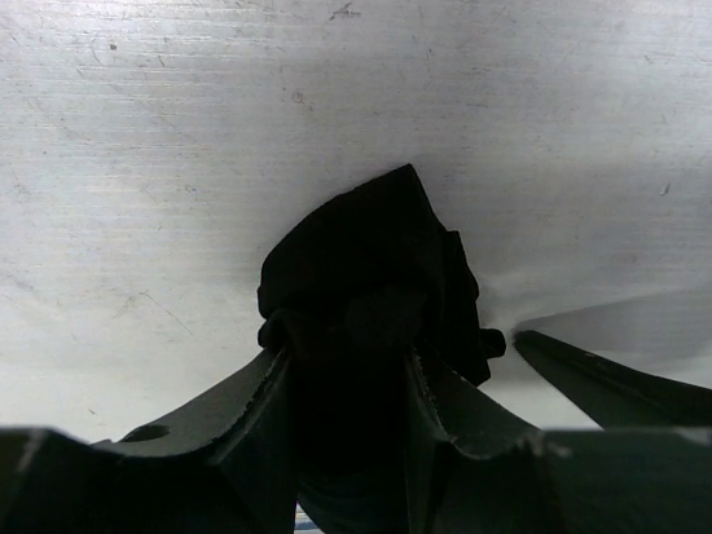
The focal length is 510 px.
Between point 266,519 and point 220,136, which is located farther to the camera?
point 220,136

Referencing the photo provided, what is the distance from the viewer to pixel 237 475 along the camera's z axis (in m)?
0.063

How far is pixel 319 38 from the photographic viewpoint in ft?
0.334

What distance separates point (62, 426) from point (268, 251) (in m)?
0.132

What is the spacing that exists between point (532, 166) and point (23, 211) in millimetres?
128

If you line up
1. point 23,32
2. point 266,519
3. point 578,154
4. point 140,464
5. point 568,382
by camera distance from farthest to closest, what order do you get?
1. point 568,382
2. point 578,154
3. point 23,32
4. point 266,519
5. point 140,464

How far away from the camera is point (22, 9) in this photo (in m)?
0.096

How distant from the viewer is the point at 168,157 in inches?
4.72

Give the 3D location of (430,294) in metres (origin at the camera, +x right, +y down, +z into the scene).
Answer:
(0.020, 0.007, 0.139)

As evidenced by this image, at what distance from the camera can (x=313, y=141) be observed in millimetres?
119

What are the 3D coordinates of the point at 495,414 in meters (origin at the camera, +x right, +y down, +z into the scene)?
(0.022, 0.024, 0.080)

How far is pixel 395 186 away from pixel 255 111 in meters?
0.037

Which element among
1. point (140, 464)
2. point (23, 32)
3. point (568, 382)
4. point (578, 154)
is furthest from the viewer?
point (568, 382)

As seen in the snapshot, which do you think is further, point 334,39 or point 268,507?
point 334,39

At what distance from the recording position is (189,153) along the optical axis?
11.9 cm

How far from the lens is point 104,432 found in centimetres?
21.2

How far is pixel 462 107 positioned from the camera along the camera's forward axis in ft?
0.374

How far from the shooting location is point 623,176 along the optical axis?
13.0cm

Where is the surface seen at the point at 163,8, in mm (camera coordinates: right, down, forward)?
(-36, -49, 97)

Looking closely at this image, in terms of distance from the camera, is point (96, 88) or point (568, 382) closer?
point (96, 88)

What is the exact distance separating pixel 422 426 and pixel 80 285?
117 millimetres

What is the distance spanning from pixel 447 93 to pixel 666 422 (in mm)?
106

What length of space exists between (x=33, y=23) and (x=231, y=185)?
0.161 ft
